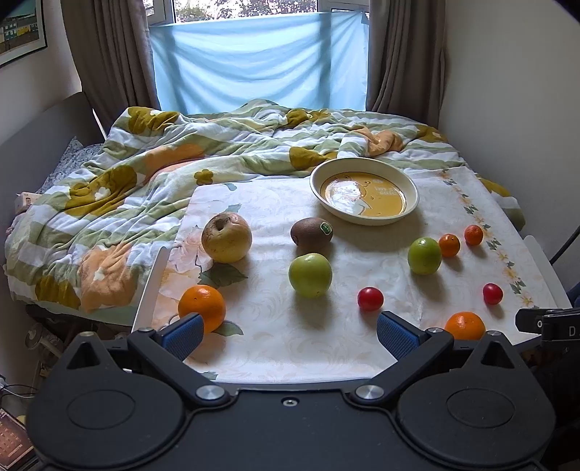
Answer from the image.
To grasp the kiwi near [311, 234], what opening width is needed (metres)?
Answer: 0.052 m.
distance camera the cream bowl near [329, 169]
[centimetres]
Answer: 51.2 cm.
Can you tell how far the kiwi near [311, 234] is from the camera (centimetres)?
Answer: 37.3 cm.
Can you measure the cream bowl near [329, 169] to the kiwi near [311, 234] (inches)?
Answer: 8.0 in.
